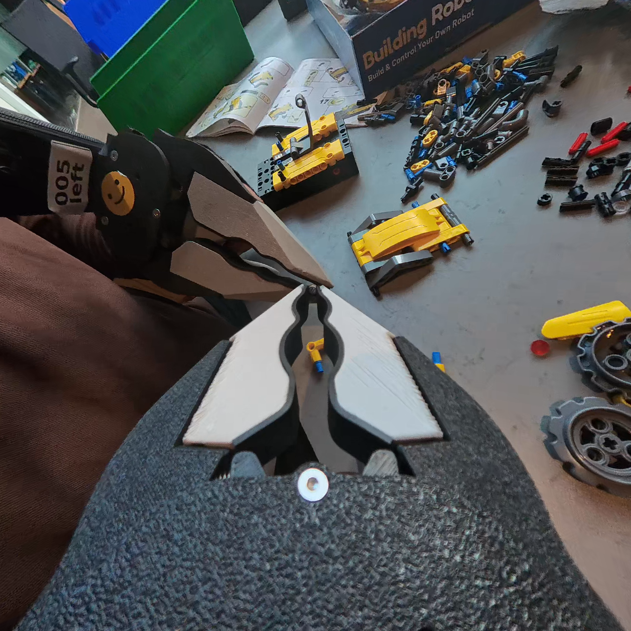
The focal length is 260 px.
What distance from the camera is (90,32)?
1.908 feet

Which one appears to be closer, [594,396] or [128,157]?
[594,396]

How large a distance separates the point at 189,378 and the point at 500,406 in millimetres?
159

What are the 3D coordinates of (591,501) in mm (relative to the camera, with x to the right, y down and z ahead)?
(126, 84, 120)

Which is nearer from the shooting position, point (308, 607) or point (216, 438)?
point (308, 607)

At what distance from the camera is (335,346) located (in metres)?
0.10

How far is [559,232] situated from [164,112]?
610 mm

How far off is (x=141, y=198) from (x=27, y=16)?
371.4 centimetres

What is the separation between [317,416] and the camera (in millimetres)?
187

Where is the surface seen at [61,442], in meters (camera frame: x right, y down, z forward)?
(-0.166, 0.083, 0.173)

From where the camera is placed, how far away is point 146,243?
0.17m

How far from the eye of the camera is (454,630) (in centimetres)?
3.6

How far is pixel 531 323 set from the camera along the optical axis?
6.16 inches

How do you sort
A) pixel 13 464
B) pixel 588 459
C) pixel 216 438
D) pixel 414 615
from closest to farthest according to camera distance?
pixel 414 615 → pixel 216 438 → pixel 588 459 → pixel 13 464

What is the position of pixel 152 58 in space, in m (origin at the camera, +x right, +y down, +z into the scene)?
(-0.259, -0.408, 0.421)

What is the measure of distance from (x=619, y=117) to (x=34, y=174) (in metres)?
0.35

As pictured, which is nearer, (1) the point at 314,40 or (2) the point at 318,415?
(2) the point at 318,415

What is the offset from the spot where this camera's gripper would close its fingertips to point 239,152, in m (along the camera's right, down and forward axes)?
(-0.109, -0.221, 0.228)

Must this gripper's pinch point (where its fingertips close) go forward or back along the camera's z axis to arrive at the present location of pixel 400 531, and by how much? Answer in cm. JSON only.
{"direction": "back", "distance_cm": 10.7}

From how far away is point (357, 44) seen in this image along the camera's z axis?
0.26 metres

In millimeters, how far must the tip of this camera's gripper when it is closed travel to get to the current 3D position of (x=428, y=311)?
86

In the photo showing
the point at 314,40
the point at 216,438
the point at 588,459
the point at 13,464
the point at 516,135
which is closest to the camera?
the point at 216,438

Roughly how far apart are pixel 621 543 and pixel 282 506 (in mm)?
162

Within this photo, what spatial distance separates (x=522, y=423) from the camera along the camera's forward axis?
0.14 m

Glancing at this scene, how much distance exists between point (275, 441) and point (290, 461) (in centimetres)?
14.8

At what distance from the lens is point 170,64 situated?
1.435 feet

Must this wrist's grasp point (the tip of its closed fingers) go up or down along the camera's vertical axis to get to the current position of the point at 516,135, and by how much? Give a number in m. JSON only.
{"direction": "up", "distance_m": 0.125}
